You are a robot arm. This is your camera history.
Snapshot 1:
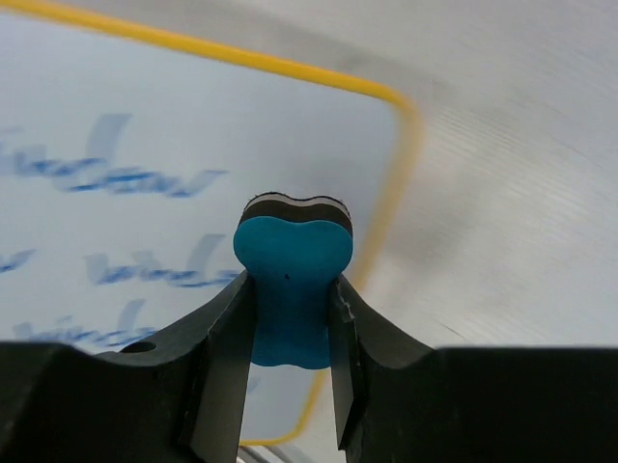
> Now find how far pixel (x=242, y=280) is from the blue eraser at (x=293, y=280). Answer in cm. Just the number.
1.7
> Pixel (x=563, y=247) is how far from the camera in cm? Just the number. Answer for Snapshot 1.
23.2
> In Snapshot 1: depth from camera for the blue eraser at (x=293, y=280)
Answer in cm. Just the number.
13.0
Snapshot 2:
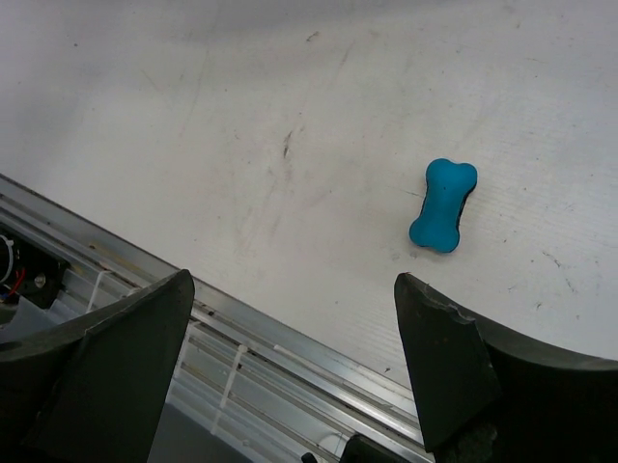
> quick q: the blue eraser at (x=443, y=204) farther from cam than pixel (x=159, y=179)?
no
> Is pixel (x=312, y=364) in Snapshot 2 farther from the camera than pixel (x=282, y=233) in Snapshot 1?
yes
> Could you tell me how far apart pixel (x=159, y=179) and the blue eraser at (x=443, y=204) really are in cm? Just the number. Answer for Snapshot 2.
31.6
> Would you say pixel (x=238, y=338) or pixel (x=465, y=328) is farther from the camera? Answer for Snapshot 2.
pixel (x=238, y=338)
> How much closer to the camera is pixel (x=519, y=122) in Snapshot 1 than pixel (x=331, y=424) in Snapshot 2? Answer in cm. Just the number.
11.5
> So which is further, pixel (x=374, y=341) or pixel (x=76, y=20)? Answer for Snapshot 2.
pixel (x=76, y=20)
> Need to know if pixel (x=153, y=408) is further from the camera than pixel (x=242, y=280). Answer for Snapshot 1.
no
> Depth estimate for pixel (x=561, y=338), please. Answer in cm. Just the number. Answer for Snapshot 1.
23.8
